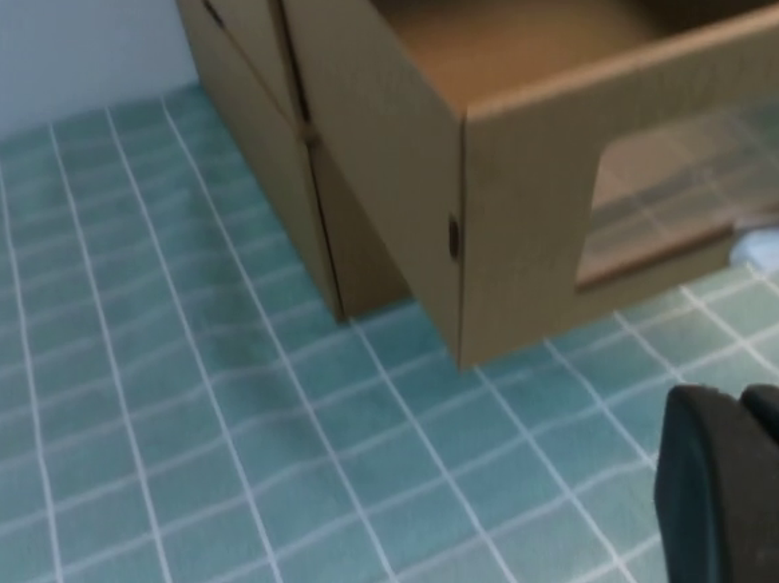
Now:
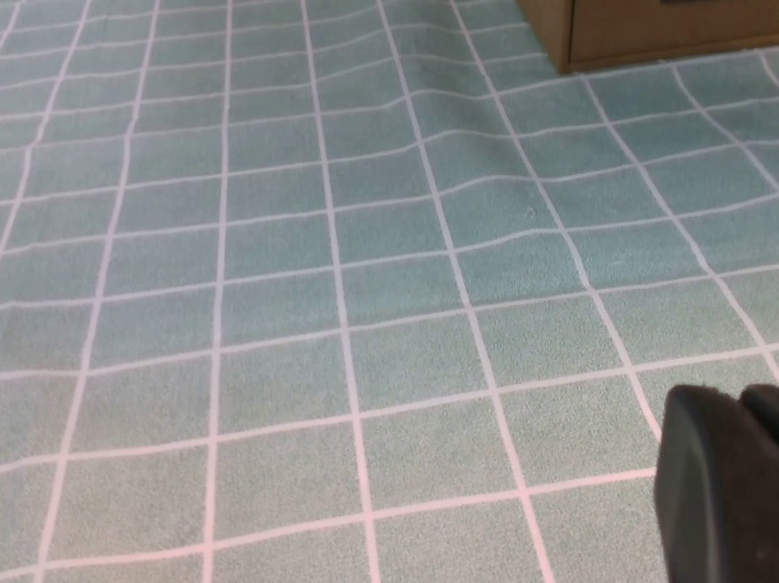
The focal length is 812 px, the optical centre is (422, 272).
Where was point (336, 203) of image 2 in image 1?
[160, 524]
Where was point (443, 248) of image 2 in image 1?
[264, 555]
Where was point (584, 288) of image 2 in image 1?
[386, 574]
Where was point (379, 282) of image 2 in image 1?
out of view
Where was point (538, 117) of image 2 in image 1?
[326, 380]
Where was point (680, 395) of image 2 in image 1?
on the gripper
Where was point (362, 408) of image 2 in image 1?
out of view
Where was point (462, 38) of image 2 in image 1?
[247, 293]
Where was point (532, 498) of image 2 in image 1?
out of view
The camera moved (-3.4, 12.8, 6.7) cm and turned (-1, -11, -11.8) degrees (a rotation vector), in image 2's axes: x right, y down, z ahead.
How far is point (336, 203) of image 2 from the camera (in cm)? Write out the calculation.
In image 1: (160, 524)
Lens distortion: small
Corrected for the turn = (160, 524) rotated by (1, 11, 11.8) degrees = (282, 457)
Parallax in y = 457 - 203 = 254 px
Pixels from centre = 457 - 272 = 185 px
Depth = (focal length * move down - pixels from centre * move ahead) / parallax = (812 * 12.8 - 185 * 6.7) / 254 = (10393.6 - 1239.5) / 254 = 9154.1 / 254 = 36.0 cm
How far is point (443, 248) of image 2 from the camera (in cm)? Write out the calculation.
In image 1: (264, 555)
Lens distortion: small
Corrected for the turn = (264, 555) rotated by (1, 11, 11.8) degrees = (370, 511)
Parallax in y = 511 - 248 = 263 px
Pixels from centre = 511 - 272 = 239 px
Depth = (focal length * move down - pixels from centre * move ahead) / parallax = (812 * 12.8 - 239 * 6.7) / 263 = (10393.6 - 1601.3) / 263 = 8792.3 / 263 = 33.4 cm
